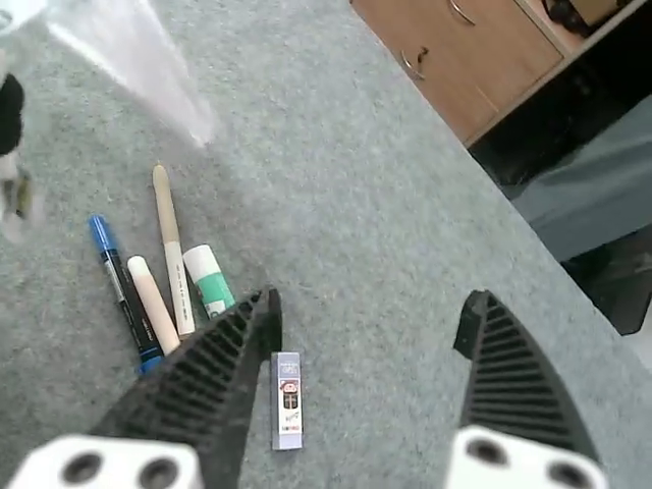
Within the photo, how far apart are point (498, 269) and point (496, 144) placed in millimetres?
1322

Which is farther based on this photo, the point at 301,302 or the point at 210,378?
the point at 301,302

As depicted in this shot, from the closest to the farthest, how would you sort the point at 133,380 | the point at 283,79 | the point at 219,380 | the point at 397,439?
the point at 219,380
the point at 133,380
the point at 397,439
the point at 283,79

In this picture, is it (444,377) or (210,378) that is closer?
(210,378)

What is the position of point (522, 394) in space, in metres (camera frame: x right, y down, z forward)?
(0.038, 0.029, 0.087)

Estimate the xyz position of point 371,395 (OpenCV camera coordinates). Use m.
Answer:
(0.037, 0.114, 0.337)

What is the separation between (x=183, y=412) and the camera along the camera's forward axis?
8.6 cm

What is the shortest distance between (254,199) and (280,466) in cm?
19.0

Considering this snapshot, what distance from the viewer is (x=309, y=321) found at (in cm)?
34.1

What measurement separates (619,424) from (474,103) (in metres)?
0.886

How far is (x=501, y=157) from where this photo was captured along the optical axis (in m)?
1.632

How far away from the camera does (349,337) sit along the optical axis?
1.146 ft

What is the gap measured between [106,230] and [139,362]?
0.286 ft

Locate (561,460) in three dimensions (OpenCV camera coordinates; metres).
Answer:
(0.037, 0.034, 0.071)

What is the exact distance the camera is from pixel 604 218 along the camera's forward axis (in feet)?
3.378

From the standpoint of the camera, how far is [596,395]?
435mm

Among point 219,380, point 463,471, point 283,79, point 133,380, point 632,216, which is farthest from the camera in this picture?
point 632,216

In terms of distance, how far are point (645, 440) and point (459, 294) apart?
0.777 ft

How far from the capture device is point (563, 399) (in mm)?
85

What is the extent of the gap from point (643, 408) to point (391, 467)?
11.94 inches

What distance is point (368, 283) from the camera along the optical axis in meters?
0.376

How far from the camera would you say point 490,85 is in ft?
3.627
